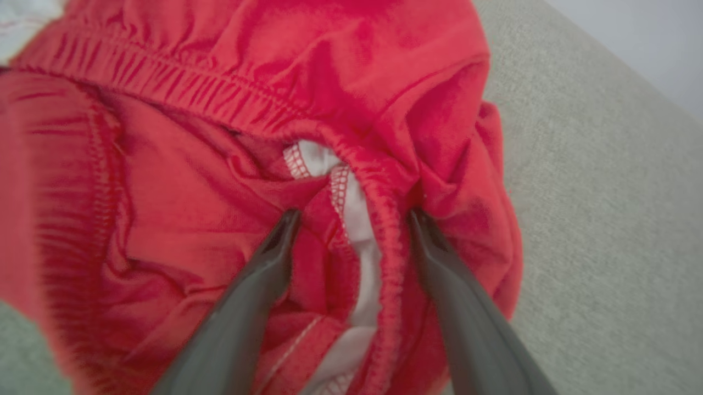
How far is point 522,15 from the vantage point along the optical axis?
9.7 centimetres

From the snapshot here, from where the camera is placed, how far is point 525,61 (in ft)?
0.301

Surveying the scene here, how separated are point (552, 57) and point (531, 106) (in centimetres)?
2.7

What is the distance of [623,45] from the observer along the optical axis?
0.109m

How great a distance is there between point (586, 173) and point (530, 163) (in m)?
0.024

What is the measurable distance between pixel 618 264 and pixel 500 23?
9.4 cm

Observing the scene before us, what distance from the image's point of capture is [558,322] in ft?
0.255

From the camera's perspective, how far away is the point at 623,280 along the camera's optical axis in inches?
3.31

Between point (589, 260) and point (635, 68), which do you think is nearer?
point (589, 260)

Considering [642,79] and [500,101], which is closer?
[500,101]

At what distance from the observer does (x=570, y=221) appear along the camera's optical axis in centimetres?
8.3

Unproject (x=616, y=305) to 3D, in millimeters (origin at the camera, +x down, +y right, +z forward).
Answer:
(32, 87, 82)

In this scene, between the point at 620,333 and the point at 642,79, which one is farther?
the point at 642,79

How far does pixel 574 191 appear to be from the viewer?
0.281 feet

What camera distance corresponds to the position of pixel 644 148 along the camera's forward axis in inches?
3.83

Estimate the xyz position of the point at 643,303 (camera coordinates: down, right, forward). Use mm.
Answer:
(32, 100, 84)

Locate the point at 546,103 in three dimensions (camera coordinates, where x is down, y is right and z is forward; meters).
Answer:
(-0.037, 0.068, 0.090)

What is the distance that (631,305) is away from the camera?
0.083 meters

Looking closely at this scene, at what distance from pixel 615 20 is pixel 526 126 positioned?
9.3cm
